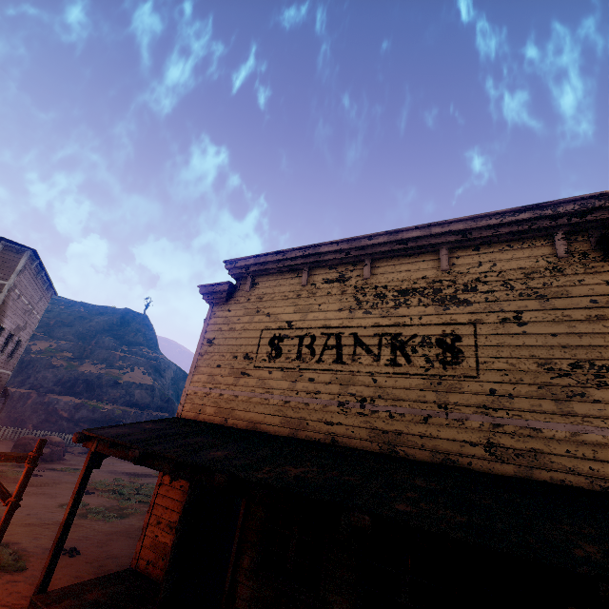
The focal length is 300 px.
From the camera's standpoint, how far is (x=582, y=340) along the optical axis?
4812mm

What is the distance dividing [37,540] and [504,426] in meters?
13.7

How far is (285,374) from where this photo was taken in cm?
717

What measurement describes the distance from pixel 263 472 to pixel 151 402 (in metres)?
39.1

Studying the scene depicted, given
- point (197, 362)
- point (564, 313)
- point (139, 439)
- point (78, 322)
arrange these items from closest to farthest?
point (564, 313) → point (139, 439) → point (197, 362) → point (78, 322)

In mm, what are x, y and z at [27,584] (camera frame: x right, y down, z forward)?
(-6761, 6830, 7422)

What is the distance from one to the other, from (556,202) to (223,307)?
8164 mm

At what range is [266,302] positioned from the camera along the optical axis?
845 cm

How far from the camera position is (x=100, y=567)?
345 inches

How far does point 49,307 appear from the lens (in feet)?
172

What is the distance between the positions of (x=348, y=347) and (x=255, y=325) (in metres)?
2.82

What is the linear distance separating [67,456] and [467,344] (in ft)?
95.1

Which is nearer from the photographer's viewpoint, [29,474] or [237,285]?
[29,474]

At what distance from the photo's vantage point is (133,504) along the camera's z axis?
14.7m

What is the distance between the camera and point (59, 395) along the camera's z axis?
108 feet

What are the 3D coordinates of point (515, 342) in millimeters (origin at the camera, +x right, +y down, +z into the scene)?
(3623, 646, 5234)

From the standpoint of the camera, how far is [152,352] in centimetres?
5403

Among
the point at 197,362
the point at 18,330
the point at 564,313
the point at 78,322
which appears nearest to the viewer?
the point at 564,313

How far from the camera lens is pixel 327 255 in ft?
25.6

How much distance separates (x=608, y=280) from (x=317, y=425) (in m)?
5.67

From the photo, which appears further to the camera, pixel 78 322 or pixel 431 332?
pixel 78 322

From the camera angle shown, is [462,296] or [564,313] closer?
[564,313]

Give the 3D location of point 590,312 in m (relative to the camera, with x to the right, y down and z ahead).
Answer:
(4.62, 0.13, 4.92)
